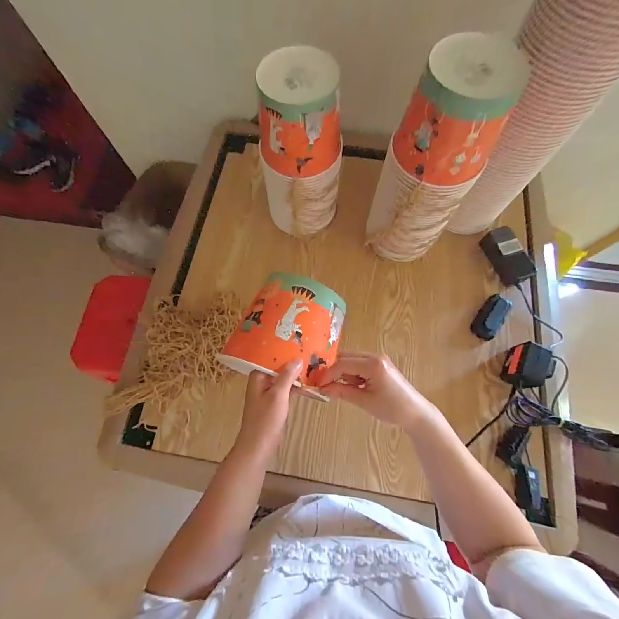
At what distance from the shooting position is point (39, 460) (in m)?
0.52

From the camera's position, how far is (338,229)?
0.74 metres

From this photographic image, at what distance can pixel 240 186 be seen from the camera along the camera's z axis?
794 mm

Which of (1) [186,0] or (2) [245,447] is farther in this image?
(1) [186,0]

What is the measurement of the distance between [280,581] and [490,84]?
596 millimetres

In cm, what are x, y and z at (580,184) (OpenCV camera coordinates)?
(111.0, -51.3, 124.0)

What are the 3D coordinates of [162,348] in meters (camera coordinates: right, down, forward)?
(-0.298, 0.078, 0.615)

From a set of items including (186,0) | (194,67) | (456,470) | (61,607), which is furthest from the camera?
(194,67)

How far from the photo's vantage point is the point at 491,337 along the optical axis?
0.65 meters

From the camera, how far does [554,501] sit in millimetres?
568

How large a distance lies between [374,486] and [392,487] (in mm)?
33

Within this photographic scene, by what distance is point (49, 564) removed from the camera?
0.52m

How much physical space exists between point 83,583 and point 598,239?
1.85 m

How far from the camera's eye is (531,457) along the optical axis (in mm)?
575

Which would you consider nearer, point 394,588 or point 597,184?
point 394,588

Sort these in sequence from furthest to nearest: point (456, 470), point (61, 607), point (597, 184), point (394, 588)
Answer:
point (597, 184)
point (61, 607)
point (456, 470)
point (394, 588)

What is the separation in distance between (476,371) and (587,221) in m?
1.07

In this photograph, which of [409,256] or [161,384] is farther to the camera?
[409,256]

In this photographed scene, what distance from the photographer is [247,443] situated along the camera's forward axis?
1.053 ft

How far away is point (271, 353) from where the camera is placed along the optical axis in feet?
1.16

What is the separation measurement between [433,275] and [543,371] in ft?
0.94

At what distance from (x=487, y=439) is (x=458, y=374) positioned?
131mm

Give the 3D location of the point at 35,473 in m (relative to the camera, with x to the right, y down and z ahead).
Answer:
(-0.468, 0.281, 0.519)
